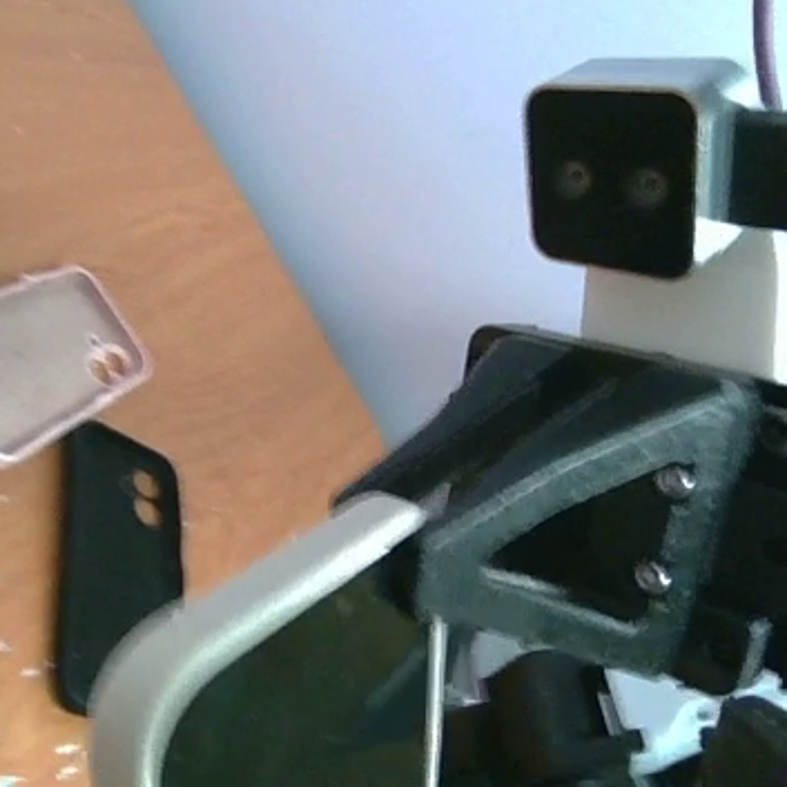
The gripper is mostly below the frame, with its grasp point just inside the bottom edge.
The side-to-side move that centers the gripper on the pink case @ (30, 357) is 14.5 cm to the left.
The side-to-side move that centers the gripper on the black case @ (119, 565) is 9.6 cm to the left.
The side-to-side move that centers the gripper on the white-rimmed phone @ (268, 714) is 0.7 cm to the left.
Along the gripper's pointing direction, the white-rimmed phone @ (268, 714) lies ahead of the fingertips by 2.7 cm.
